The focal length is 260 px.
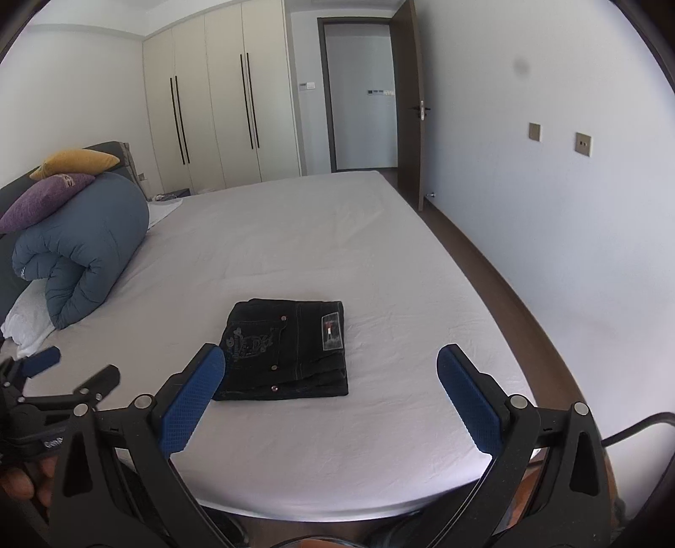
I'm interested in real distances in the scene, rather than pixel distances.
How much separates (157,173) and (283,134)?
170.9 centimetres

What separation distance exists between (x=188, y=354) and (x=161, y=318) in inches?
8.10

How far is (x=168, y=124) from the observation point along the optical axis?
230.6 cm

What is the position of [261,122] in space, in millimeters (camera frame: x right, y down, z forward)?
(-802, -1705, 2495)

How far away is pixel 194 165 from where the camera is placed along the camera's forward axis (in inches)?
104.96

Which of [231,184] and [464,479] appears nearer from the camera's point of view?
[464,479]

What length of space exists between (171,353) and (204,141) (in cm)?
286.6

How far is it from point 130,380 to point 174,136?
3096mm

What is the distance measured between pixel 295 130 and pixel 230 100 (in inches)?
33.39

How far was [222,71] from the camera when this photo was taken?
6.732 ft

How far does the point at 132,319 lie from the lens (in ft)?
2.160

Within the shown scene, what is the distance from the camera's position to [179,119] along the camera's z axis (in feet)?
7.528

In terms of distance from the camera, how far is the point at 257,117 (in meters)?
2.451

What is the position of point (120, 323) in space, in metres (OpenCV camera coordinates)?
(-0.697, 0.161, 0.638)

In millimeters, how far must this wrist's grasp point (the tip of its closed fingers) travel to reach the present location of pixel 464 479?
444

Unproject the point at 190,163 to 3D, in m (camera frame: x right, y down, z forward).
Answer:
(-1.743, -1.361, 2.646)

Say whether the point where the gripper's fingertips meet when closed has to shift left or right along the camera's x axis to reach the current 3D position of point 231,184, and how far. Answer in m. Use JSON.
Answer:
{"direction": "left", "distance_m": 1.225}

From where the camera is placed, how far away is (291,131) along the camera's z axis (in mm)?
2604

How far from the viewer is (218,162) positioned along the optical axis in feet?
8.817

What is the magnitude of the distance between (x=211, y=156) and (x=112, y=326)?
8.709 feet

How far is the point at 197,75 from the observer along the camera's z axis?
2017 mm
